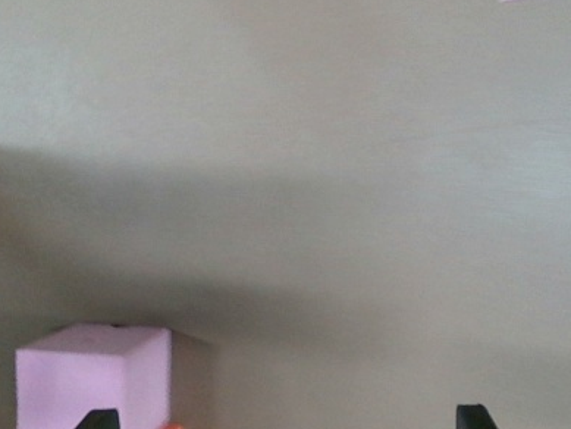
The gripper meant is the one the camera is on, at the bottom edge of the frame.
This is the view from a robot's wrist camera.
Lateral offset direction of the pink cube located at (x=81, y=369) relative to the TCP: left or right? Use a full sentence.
The lateral correction needed for the pink cube located at (x=81, y=369) is to the left.
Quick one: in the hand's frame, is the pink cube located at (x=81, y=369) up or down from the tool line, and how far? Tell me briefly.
Move the gripper 3.5 cm down.
